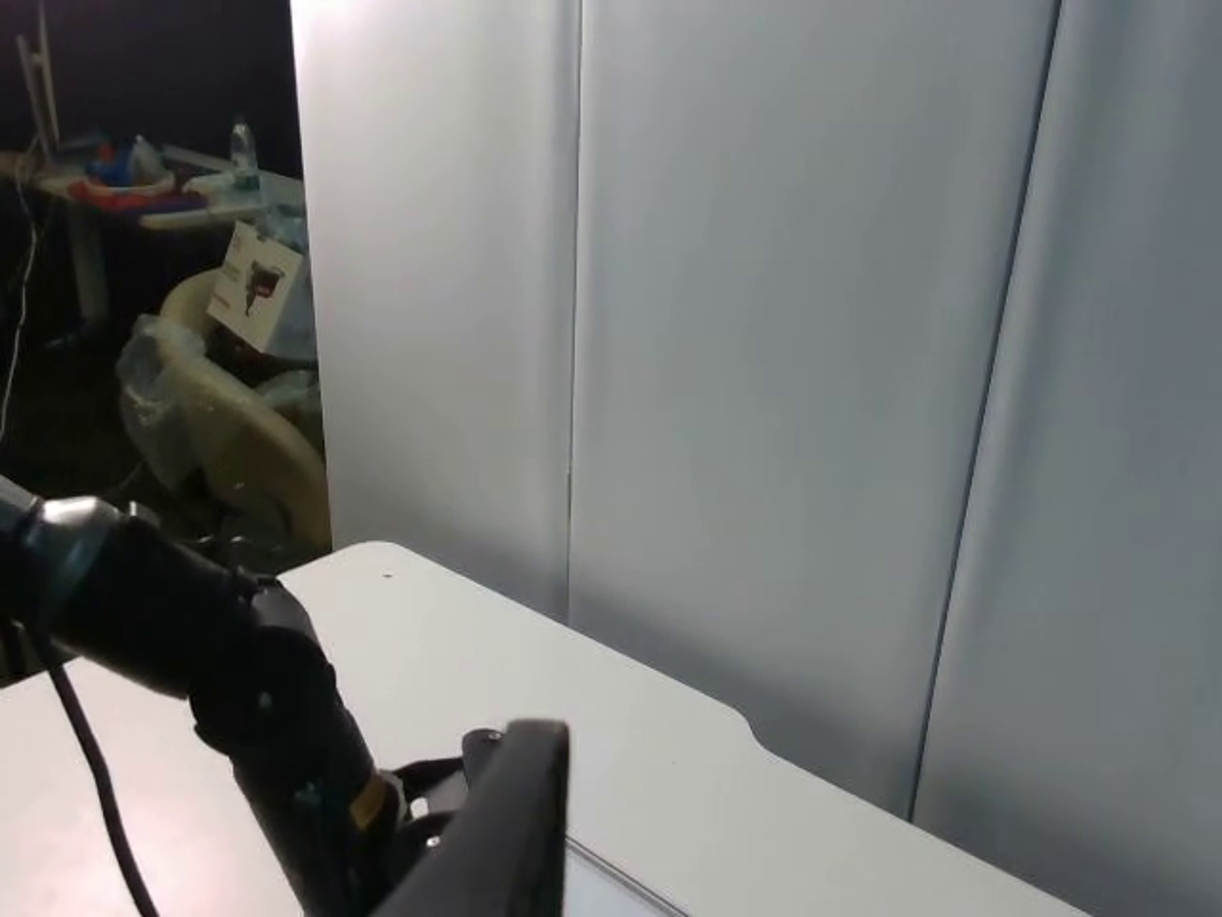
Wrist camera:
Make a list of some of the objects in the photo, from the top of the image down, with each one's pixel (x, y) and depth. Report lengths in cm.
- clear plastic bottle: [243, 144], 275.7 cm
- white table: [88, 262], 316.2 cm
- white cardboard box: [262, 293], 218.0 cm
- clear plastic bag: [151, 409], 213.2 cm
- beige plastic chair: [252, 459], 212.6 cm
- white table: [671, 786], 91.4 cm

